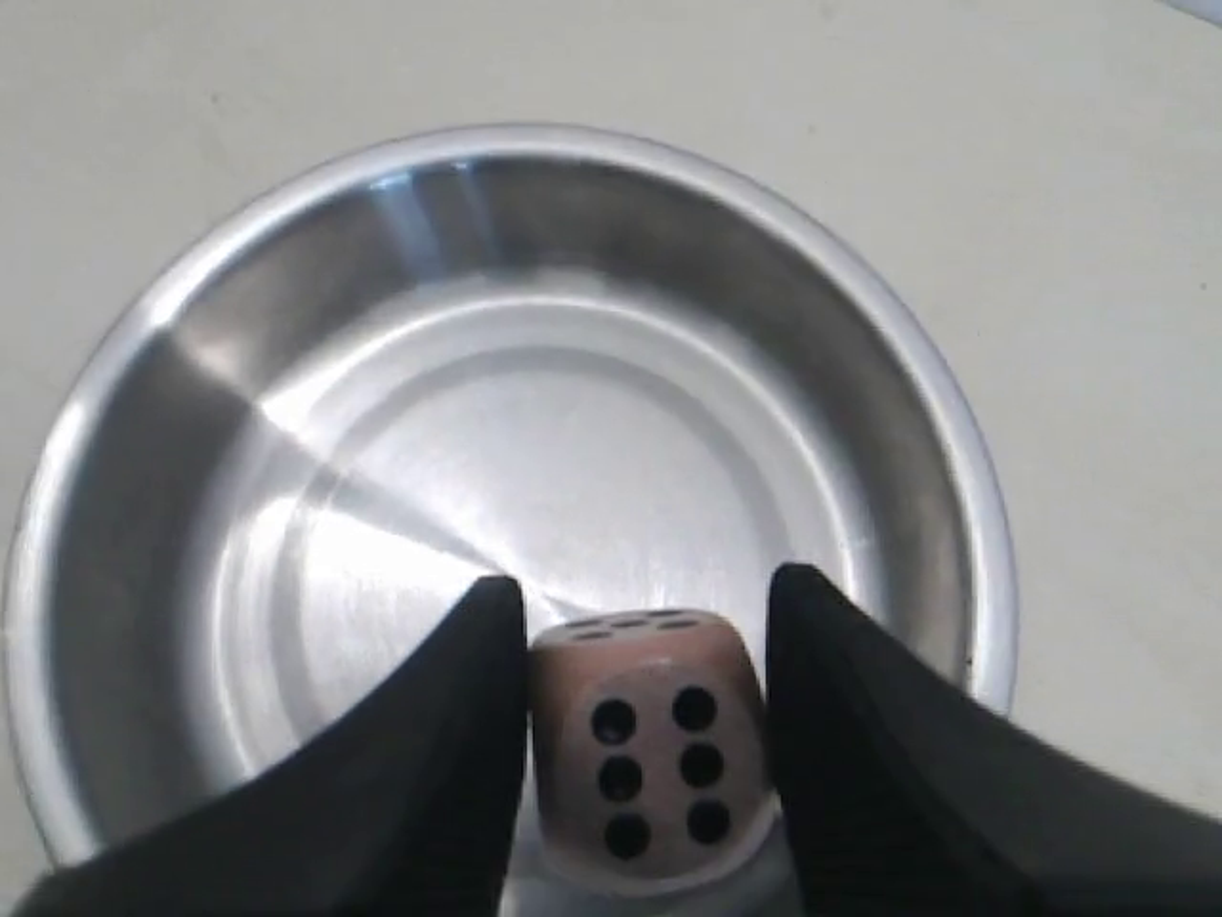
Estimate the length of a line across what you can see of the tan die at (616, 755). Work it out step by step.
True size ≈ 2.7 cm
Endpoints: (535, 761), (765, 745)
Apparent size = √((765 − 535)² + (761 − 745)²) = 231 px
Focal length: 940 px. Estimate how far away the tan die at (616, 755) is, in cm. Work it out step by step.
Distance = focal length × true size ÷ apparent size = 940 × 2.7 ÷ 231 = 11.0 cm
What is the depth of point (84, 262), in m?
0.236
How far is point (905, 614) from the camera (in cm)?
18.9
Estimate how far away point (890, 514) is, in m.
0.194
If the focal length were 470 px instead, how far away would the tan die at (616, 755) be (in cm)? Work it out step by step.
Distance = focal length × true size ÷ apparent size = 470 × 2.7 ÷ 231 = 5.5 cm
